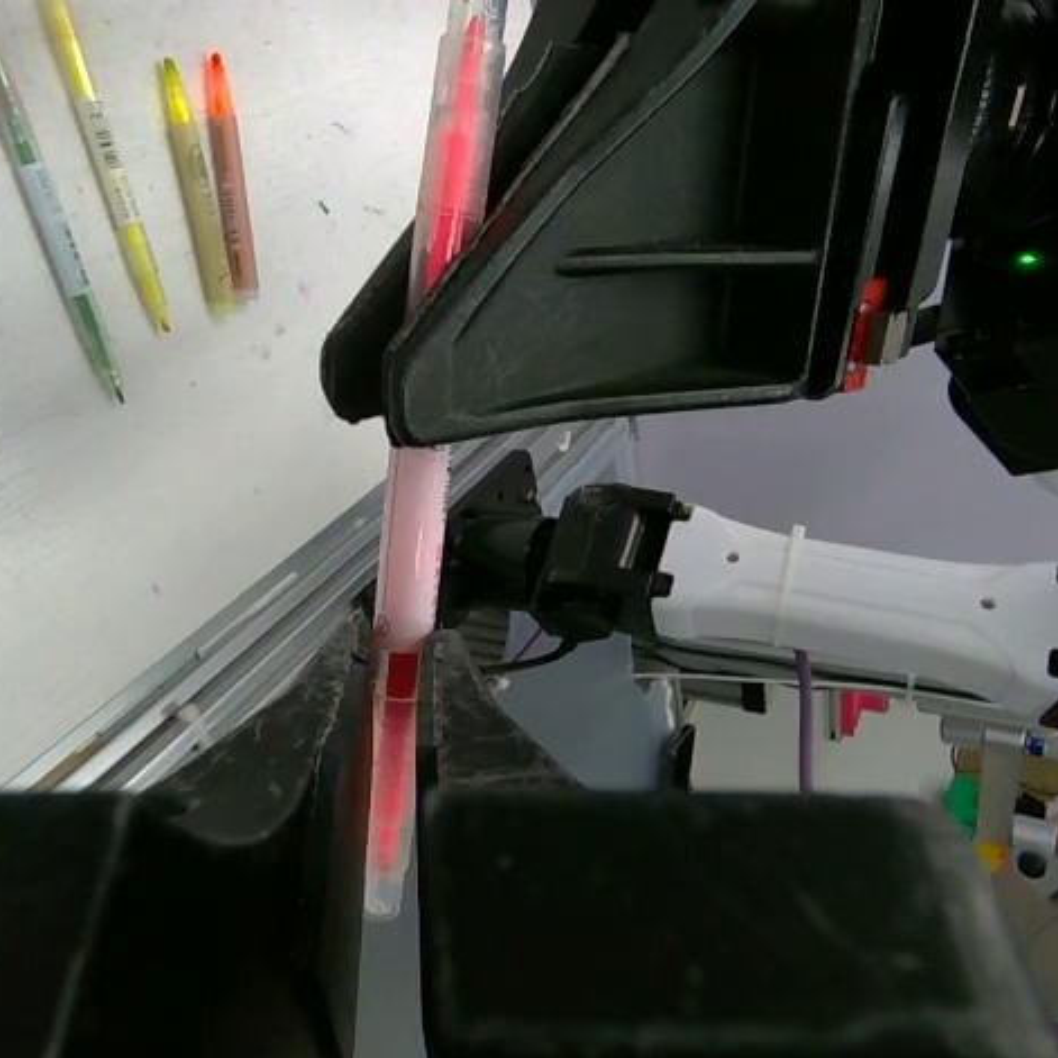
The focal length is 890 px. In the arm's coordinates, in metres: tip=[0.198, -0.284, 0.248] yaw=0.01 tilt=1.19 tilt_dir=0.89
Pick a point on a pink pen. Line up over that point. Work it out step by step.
Pink pen: pixel (475, 55)
Spot straight below the gripper: (403, 646)
Gap right in the image: about -0.014 m, after correcting for the viewing angle (in raw pixels, the point is right of the landing spot)
Gap up in the image: about 0.086 m
Image right, in the arm's axes = (cos(yaw), sin(yaw)) = (cos(0.01), sin(0.01)) = (1.000, 0.010)
Image up, in the arm's axes = (-sin(yaw), cos(yaw)) = (-0.010, 1.000)
Move = gap right * image right + gap up * image up = -0.014 * (1.000, 0.010) + 0.086 * (-0.010, 1.000) = (-0.015, 0.086) m
Target = tip + move = (0.198, -0.284) + (-0.015, 0.086) = (0.183, -0.198) m
Length of the move = sqrt((-0.015)^2 + 0.086^2) = 0.087 m
Lined up before the move (within 0.02 m)? 0.087 >= 0.02, so no
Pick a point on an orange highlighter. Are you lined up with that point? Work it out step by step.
Orange highlighter: pixel (230, 169)
Spot straight below the gripper: (403, 646)
Gap right in the image: about 0.171 m, after correcting for the viewing angle (in raw pixels, the point is left of the landing spot)
Gap up in the image: about 0.165 m
Image right, in the arm's axes = (cos(yaw), sin(yaw)) = (cos(0.01), sin(0.01)) = (1.000, 0.010)
Image up, in the arm's axes = (-sin(yaw), cos(yaw)) = (-0.010, 1.000)
Move = gap right * image right + gap up * image up = 0.171 * (1.000, 0.010) + 0.165 * (-0.010, 1.000) = (0.169, 0.167) m
Target = tip + move = (0.198, -0.284) + (0.169, 0.167) = (0.367, -0.117) m
Length of the move = sqrt(0.169^2 + 0.167^2) = 0.238 m
Lined up (within 0.02 m)? 0.238 >= 0.02, so no
